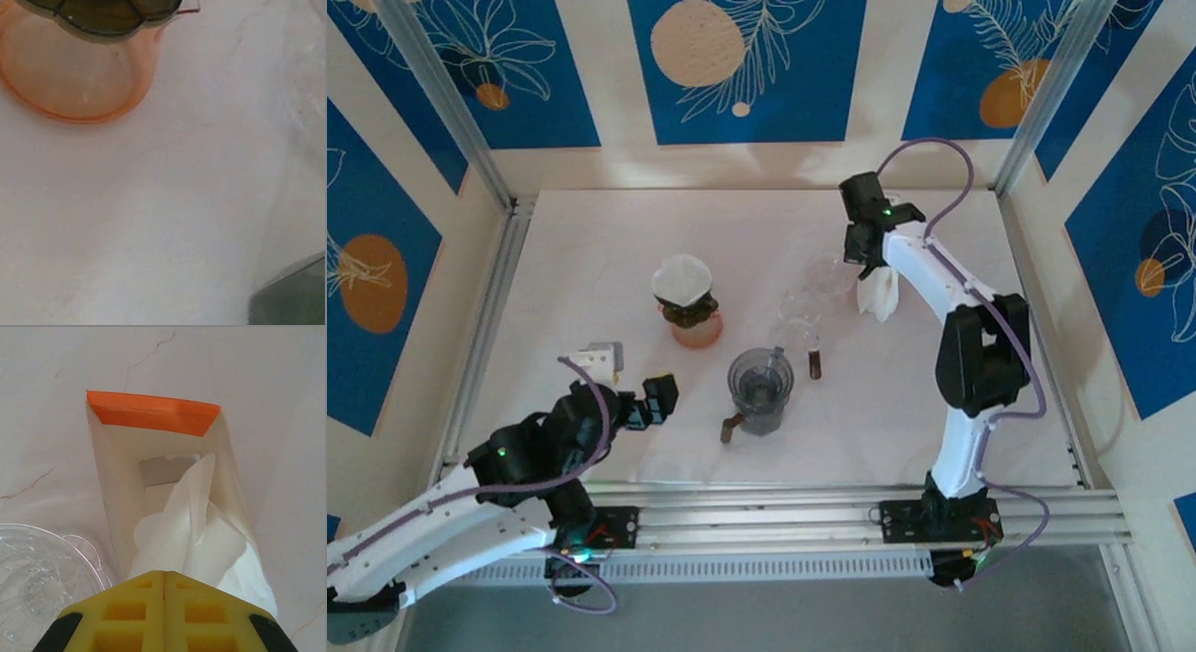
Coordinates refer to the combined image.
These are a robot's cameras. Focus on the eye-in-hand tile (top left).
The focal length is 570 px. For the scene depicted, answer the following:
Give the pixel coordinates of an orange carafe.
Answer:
[71, 54]

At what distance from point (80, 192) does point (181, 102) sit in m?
0.099

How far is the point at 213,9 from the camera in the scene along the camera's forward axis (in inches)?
16.82

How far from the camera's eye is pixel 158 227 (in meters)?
0.327

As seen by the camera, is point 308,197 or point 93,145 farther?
point 308,197

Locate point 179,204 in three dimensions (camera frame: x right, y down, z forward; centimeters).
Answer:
(1.0, 2.4, 33.9)

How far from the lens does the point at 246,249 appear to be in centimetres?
34.3

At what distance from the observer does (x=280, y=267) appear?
346 millimetres

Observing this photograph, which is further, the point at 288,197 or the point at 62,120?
the point at 288,197

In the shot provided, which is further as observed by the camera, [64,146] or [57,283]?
[64,146]

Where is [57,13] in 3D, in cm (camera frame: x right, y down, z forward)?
(-4.8, -6.8, 25.2)

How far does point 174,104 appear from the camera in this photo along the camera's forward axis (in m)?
0.371

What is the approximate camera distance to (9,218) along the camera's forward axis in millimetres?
296

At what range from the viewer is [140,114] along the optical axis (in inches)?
14.06

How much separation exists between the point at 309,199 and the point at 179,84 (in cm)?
11.3

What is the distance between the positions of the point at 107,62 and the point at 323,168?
16.3 cm

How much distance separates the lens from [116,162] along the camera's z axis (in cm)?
33.5

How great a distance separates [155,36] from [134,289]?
17.5 cm
